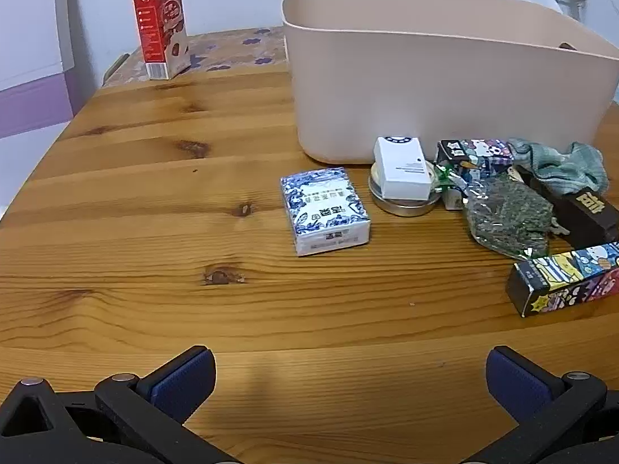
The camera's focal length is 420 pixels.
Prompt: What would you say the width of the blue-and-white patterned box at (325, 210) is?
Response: 4.8 cm

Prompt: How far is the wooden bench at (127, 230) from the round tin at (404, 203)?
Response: 20.4 cm

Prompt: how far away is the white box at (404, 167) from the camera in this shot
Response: 27.6 cm

